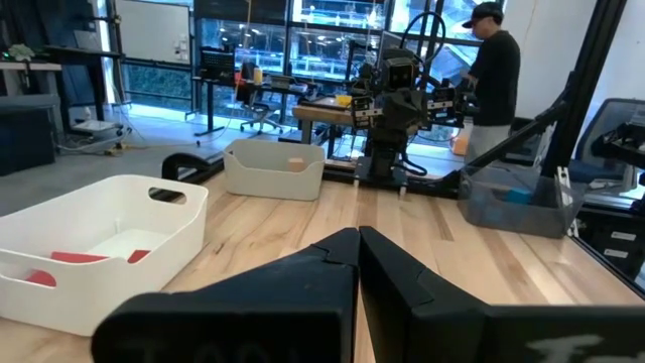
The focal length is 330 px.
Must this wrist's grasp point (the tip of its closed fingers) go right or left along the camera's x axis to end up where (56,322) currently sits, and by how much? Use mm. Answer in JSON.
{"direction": "left", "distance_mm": 241}

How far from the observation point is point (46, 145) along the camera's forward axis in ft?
9.343

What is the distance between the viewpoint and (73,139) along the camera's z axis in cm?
329.4

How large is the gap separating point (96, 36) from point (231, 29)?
1.507m

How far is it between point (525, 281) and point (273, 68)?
12.548 feet

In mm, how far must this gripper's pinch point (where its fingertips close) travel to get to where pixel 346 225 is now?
454

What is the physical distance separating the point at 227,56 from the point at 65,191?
2217 mm

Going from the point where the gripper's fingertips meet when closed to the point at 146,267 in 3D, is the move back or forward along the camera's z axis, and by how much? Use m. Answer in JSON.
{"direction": "forward", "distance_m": 0.205}

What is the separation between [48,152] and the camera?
9.435 feet

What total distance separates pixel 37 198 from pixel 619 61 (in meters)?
4.667

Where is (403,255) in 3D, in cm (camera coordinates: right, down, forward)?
(1.9, 1.8, 8.1)

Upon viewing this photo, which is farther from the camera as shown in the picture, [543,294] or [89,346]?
[543,294]

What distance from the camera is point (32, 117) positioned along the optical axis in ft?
8.915

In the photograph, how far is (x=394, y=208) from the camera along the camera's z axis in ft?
2.154

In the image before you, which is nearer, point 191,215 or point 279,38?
point 191,215

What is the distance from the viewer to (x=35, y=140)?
2761 mm

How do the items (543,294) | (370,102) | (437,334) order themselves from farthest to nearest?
1. (370,102)
2. (543,294)
3. (437,334)

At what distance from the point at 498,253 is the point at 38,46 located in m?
4.366

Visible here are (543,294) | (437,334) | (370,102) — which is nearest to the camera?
(437,334)

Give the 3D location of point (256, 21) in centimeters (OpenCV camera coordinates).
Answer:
(-80.4, -189.3, 376.4)

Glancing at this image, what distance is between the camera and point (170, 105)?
13.582 feet

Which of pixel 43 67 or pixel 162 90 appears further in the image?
pixel 162 90

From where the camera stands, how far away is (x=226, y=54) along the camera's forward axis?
3.776 m

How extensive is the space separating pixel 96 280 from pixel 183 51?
4.337 metres

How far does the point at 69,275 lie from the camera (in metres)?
0.256

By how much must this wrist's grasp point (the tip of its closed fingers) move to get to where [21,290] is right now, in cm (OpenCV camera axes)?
(-26.1, 6.8, 15.7)

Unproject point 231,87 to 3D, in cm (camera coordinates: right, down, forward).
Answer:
(-110.6, -114.5, 381.3)
